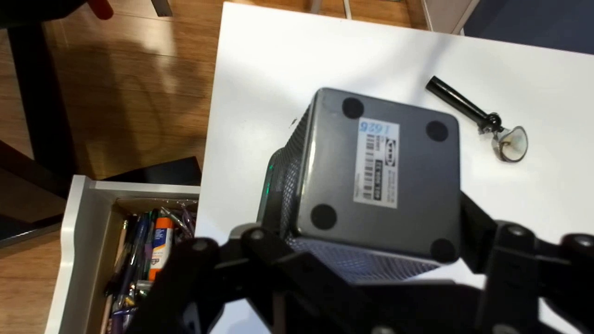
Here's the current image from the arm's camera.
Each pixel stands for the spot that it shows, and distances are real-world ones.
The point at [336, 34] and the point at [222, 116] sit about 0.125 metres from each other.
A straight line from the point at [452, 313] to the point at [561, 30] would be 1.036 metres long.
Seen from the camera, the point at [561, 30] lies at a depth of 0.836 metres.
As the crow flies, the point at [54, 71] to the point at [313, 271] is 1.159 metres.
Comparing the point at [313, 271] and the point at [522, 82], the more distant object is the point at [522, 82].
Looking at the point at [336, 34] and the point at [54, 71], the camera sits closer to the point at [336, 34].
Between the point at [452, 313] and the point at [222, 116], the greater distance from the camera belongs to the point at [222, 116].
